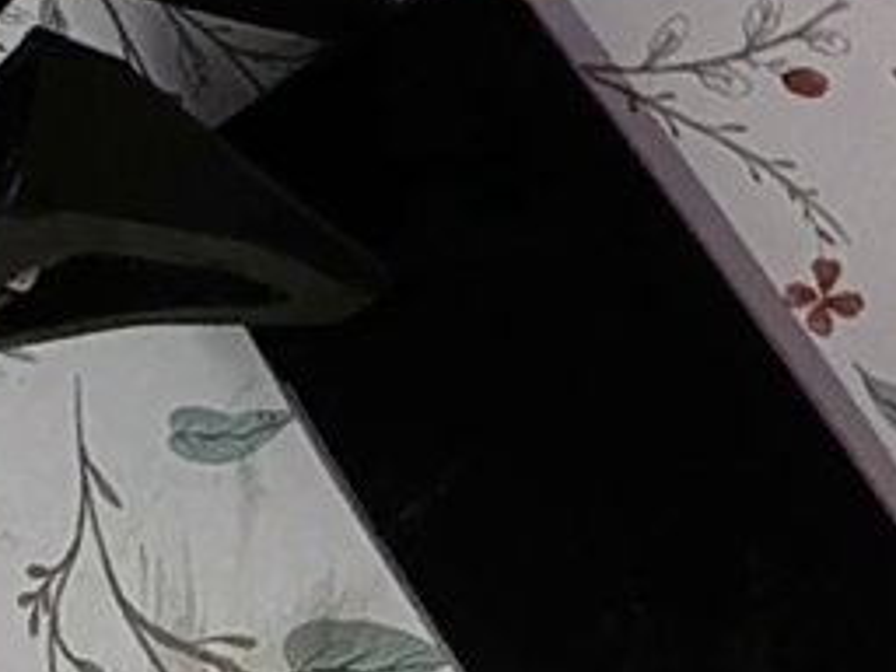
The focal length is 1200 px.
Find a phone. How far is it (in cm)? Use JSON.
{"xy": [610, 491], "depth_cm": 18.5}
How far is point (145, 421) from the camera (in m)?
0.202
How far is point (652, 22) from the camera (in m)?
0.213
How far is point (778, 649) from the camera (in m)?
0.175
